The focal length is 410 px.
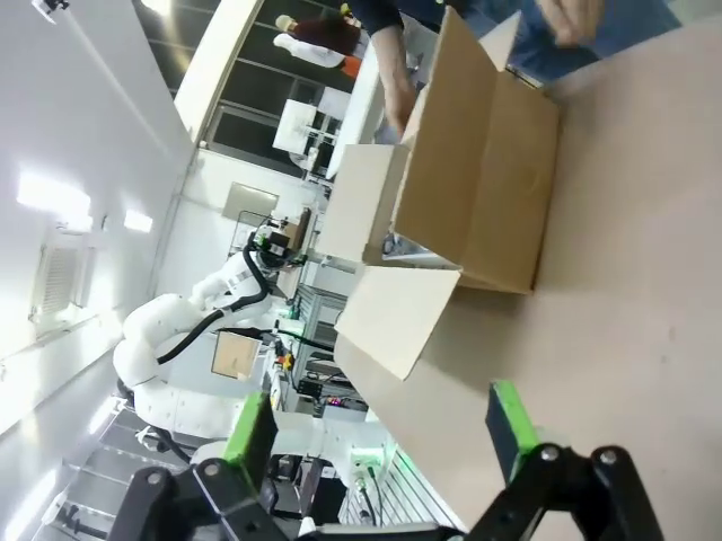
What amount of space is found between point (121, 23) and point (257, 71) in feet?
9.62

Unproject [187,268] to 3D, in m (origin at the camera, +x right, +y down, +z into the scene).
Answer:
(-2.313, -0.134, 5.117)

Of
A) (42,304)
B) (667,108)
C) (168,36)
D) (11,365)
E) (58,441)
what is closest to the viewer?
(667,108)

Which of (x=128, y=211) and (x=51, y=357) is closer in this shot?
(x=51, y=357)

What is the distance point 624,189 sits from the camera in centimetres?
33.9

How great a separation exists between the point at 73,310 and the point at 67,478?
4.933 ft

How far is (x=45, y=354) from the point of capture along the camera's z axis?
225.2 centimetres

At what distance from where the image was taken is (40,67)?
150.8 cm

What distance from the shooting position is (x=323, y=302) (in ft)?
8.34

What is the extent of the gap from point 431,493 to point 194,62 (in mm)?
5352

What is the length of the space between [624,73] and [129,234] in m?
4.02

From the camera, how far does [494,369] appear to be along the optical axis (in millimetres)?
475

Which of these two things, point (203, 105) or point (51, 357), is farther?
point (203, 105)

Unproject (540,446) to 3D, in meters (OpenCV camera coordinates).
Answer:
(0.048, 0.046, 0.097)

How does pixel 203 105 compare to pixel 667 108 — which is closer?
pixel 667 108

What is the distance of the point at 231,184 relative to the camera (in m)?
5.12

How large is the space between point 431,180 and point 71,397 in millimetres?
3621

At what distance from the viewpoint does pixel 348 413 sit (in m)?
2.51

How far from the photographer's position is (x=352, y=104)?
2.09m

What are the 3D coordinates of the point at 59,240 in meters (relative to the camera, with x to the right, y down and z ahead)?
(-2.075, -0.263, 2.262)

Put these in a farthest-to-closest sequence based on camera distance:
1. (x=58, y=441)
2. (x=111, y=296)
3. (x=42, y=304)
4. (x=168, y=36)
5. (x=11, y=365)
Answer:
(x=168, y=36), (x=111, y=296), (x=58, y=441), (x=42, y=304), (x=11, y=365)

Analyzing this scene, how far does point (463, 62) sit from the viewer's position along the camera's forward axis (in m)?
0.36

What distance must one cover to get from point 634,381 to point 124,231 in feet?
12.96
